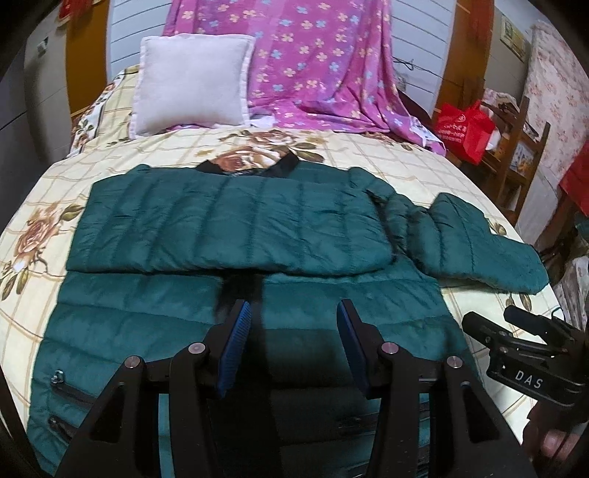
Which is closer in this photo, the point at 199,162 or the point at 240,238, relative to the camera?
the point at 240,238

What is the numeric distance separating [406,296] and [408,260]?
5.5cm

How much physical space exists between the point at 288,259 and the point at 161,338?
130 millimetres

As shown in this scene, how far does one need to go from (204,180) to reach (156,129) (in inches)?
21.45

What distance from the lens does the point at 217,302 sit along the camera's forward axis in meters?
0.183

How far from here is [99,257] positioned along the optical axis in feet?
0.568

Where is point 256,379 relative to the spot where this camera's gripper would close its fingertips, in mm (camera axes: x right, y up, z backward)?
(-27, -59, -9)

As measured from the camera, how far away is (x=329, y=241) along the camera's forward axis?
0.225m

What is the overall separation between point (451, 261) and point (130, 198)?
0.395 metres

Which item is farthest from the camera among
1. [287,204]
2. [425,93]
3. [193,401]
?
[425,93]

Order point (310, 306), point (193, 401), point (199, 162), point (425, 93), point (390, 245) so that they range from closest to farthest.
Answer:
1. point (193, 401)
2. point (310, 306)
3. point (390, 245)
4. point (199, 162)
5. point (425, 93)

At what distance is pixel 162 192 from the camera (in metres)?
0.241

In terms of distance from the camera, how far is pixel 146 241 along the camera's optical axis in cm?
19.2

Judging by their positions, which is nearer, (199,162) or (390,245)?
(390,245)

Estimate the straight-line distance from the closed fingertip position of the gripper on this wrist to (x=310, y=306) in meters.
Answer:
0.062

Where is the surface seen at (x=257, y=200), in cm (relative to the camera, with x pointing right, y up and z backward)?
(-4.2, 5.1, -24.7)

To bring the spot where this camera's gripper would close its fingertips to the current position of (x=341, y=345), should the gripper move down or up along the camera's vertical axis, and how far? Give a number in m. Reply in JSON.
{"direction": "down", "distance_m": 0.044}

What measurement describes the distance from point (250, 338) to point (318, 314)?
5.9cm

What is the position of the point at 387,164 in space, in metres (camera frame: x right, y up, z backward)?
(0.224, 0.201, -0.491)

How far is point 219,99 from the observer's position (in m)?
0.585

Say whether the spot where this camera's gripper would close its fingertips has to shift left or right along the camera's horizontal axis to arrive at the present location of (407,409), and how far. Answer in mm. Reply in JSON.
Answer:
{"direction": "right", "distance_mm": 32}

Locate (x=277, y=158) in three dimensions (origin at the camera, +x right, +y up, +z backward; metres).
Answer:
(-0.036, 0.182, -0.438)

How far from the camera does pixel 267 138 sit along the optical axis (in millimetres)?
515

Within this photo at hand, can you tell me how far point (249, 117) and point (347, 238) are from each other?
68.6 centimetres

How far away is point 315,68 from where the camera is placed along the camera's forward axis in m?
0.699

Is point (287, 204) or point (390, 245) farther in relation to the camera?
point (287, 204)

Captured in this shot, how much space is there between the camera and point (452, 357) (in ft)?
0.210
